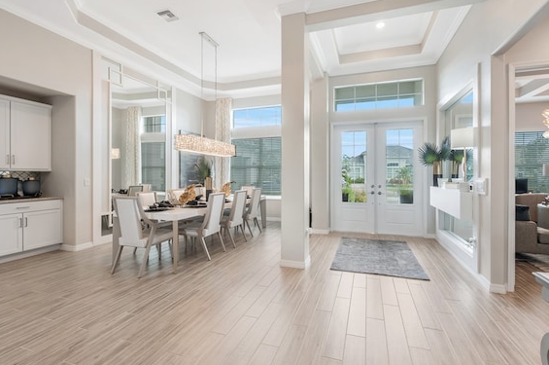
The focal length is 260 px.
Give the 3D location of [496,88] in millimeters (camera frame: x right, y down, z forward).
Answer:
(2384, -1012, 2715)

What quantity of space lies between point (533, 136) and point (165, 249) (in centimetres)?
842

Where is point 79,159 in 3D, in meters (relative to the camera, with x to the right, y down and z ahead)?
(-3.24, -0.39, 4.54)

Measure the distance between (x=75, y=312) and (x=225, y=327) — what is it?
4.72 ft

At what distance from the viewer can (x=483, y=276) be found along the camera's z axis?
9.56 ft

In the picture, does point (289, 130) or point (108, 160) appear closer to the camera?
point (289, 130)

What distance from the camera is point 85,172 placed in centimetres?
465

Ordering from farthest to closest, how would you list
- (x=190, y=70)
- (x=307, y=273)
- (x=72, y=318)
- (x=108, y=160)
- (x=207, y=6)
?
(x=190, y=70)
(x=108, y=160)
(x=207, y=6)
(x=307, y=273)
(x=72, y=318)

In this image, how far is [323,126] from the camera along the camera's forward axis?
220 inches

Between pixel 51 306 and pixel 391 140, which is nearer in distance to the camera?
pixel 51 306

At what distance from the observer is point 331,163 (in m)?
5.82

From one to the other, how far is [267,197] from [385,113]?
3.73m

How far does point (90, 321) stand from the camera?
7.68 ft

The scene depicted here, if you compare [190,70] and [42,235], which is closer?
[42,235]

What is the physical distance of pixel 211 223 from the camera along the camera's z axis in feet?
13.3

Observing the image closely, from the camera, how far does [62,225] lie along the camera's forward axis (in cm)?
457

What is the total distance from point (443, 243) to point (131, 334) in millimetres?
4697

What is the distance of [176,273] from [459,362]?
301cm

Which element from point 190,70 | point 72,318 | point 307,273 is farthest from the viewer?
point 190,70

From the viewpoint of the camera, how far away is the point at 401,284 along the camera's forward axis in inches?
117

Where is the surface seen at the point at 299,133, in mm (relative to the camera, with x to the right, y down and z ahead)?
(357, -666, 3580)

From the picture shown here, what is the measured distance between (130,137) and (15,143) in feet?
6.05

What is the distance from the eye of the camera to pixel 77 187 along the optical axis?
14.8 ft
